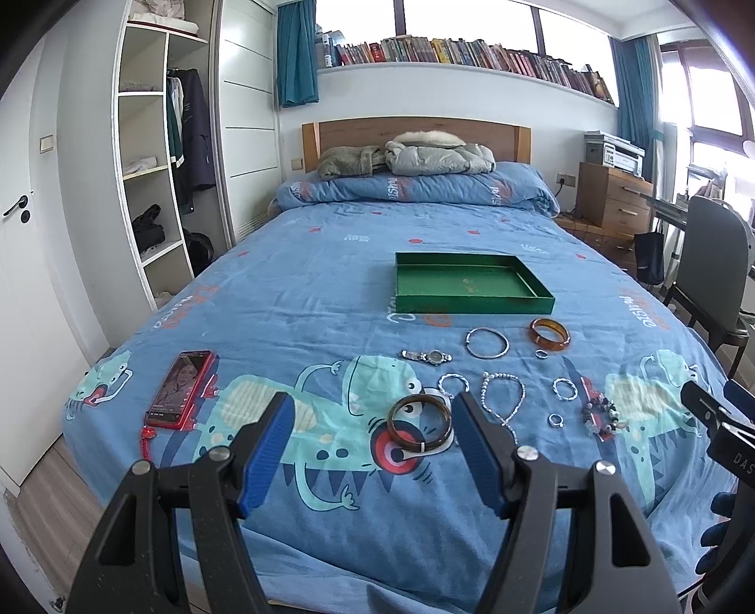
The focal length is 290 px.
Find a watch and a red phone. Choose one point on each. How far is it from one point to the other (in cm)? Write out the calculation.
Watch: pixel (436, 357), depth ≈ 40.0 cm
Red phone: pixel (189, 376), depth ≈ 38.9 cm
Difference in the image plane ≈ 38.3 cm
Depth difference = 40.0 - 38.9 = 1.1 cm
Total distance = √(difference in the image plane² + depth difference²) = √(38.3² + 1.1²) = 38.3 cm
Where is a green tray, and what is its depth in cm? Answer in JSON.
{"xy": [431, 282], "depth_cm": 58.8}
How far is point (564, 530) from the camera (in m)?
0.181
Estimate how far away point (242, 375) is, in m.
0.392
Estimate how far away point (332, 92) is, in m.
1.539
